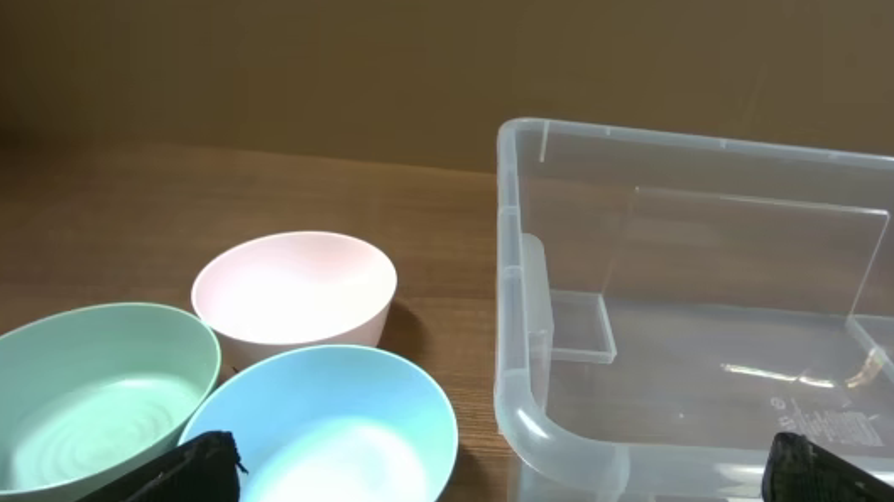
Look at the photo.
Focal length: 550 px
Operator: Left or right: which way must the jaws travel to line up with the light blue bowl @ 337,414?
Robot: Left
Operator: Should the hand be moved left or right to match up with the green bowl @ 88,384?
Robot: Left
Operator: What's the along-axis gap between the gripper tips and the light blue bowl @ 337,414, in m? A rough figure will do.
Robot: 0.16 m
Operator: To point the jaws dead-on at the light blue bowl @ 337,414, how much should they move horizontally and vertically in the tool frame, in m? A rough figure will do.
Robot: Left by 0.09 m, then down by 0.13 m
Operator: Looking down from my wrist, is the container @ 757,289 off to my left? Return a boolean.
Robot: False
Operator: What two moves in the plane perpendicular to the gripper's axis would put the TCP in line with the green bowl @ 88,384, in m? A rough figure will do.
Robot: Left by 0.23 m, then down by 0.12 m
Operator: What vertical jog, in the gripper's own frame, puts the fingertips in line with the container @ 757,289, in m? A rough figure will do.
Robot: Down by 0.13 m
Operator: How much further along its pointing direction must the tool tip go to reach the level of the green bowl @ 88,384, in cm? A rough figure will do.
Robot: 17 cm
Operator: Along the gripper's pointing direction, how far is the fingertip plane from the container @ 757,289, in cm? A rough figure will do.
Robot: 30 cm
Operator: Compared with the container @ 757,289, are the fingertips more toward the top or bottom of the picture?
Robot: Bottom
